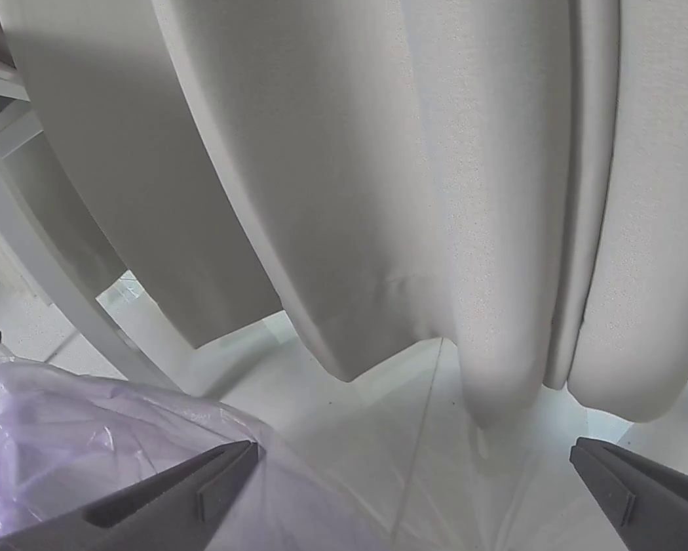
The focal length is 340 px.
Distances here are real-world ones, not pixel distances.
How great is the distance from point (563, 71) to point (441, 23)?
4.5cm

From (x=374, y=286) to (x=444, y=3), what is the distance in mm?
204

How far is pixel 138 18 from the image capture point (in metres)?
0.224

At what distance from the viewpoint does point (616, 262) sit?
0.134 metres

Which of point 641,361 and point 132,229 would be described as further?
point 132,229

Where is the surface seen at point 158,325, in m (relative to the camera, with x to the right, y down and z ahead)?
(-0.312, 0.080, 0.542)

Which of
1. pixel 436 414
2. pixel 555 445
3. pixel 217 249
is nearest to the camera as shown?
pixel 555 445

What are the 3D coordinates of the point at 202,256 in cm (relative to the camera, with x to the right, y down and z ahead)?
(-15.1, -2.0, 35.6)

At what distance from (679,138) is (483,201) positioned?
0.278 ft

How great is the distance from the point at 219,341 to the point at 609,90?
0.474 meters

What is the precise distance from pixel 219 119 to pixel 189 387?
344mm

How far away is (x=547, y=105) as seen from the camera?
0.096 metres

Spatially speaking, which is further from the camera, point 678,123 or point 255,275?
point 255,275

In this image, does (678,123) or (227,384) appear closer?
(678,123)

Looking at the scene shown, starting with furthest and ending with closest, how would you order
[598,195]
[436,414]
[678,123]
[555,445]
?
[436,414], [555,445], [598,195], [678,123]

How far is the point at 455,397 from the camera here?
0.958 feet

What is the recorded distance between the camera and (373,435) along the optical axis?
0.953 feet

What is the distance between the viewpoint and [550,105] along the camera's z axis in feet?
0.316

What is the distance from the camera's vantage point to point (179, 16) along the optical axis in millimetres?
137

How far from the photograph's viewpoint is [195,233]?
341 millimetres

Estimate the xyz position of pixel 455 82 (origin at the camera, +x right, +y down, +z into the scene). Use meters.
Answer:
(0.036, -0.067, 0.103)

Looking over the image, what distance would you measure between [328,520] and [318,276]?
194 mm

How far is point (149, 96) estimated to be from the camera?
26.3 centimetres
